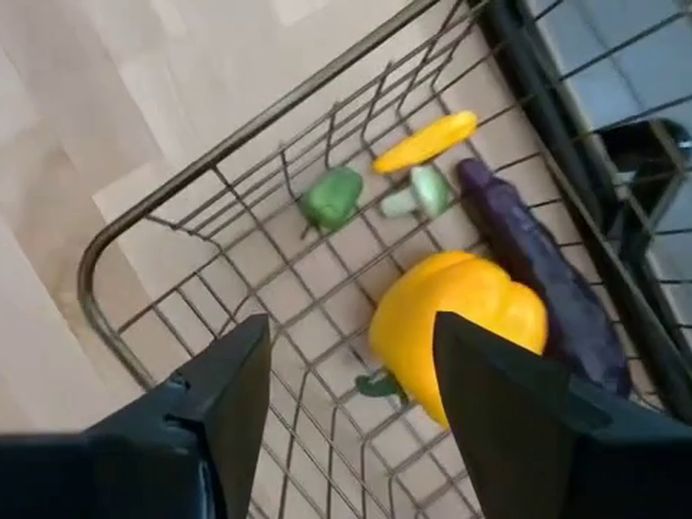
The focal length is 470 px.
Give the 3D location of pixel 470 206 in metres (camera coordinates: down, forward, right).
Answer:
(-0.031, 0.283, 0.072)

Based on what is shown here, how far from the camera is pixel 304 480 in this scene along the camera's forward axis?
27.8cm

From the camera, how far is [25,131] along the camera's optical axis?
0.787 feet

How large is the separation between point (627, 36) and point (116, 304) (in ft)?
1.09

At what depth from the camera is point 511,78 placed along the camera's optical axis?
0.28 m

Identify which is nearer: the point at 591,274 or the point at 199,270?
the point at 199,270

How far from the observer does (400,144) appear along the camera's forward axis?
0.26m

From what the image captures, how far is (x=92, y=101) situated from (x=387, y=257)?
188mm

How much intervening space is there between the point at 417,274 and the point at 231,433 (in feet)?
0.60

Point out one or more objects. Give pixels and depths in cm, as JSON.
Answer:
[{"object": "long purple eggplant", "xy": [539, 267], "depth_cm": 25.6}]

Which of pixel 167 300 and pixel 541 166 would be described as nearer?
pixel 167 300

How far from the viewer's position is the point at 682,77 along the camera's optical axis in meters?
0.29

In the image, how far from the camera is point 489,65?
0.925 feet

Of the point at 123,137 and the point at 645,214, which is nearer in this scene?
the point at 123,137

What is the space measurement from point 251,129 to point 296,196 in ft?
0.41

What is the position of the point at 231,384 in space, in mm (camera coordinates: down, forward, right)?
(19, 70, -18)

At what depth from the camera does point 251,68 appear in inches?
10.21

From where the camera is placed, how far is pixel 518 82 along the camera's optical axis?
0.915 feet
